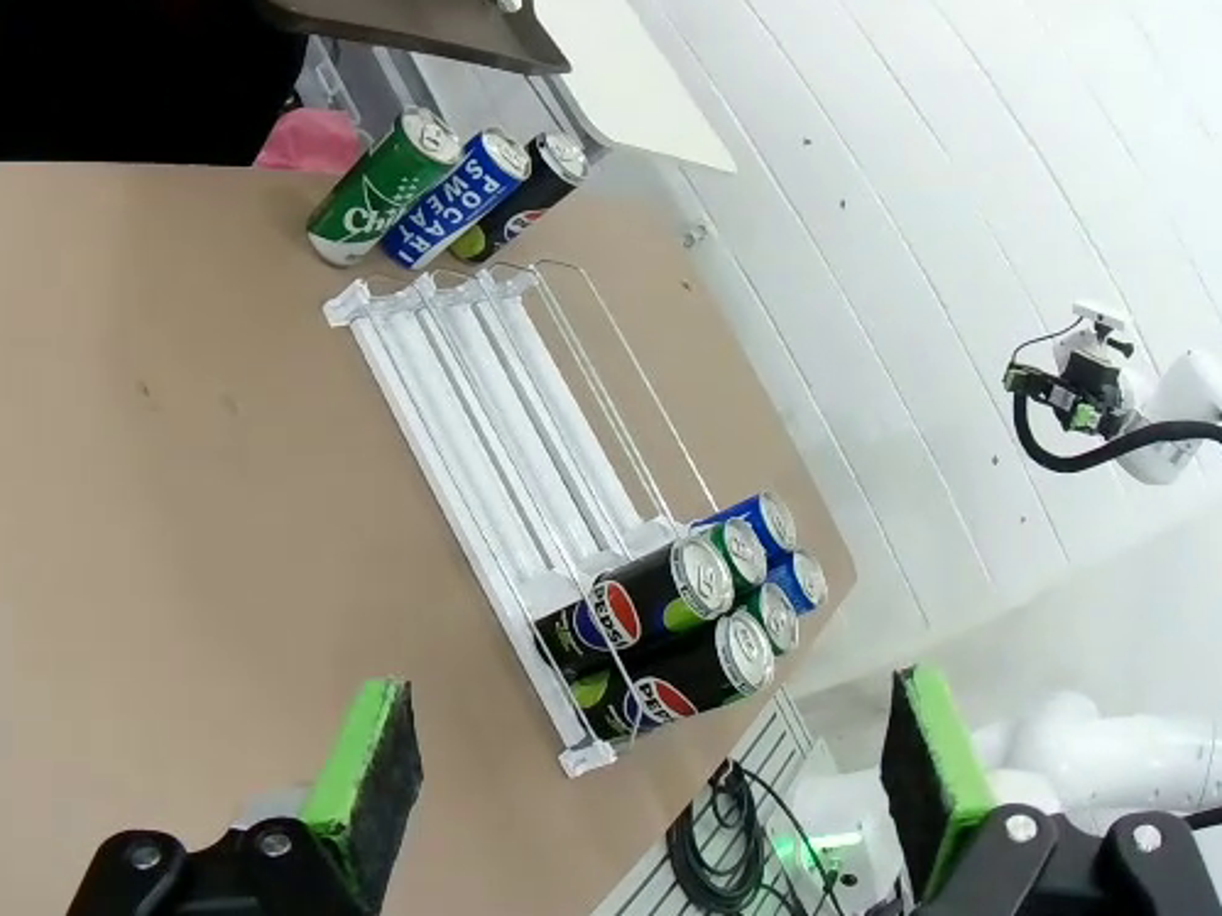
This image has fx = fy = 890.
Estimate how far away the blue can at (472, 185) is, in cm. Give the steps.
Physical size ≈ 13.8 cm
Edges: (396, 262), (516, 142)
Size in the image = √((516 − 396)² + (262 − 142)²) = 170 px
Distance from the camera = focal length × physical size / size in the image = 890 × 13.8 / 170 = 72.2 cm
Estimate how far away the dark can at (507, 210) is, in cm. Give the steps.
Physical size ≈ 14.3 cm
Edges: (460, 258), (576, 142)
Size in the image = √((576 − 460)² + (258 − 142)²) = 164 px
Distance from the camera = focal length × physical size / size in the image = 890 × 14.3 / 164 = 77.6 cm
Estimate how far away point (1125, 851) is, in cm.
7.5
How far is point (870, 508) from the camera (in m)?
1.985
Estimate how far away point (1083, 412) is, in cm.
83.9
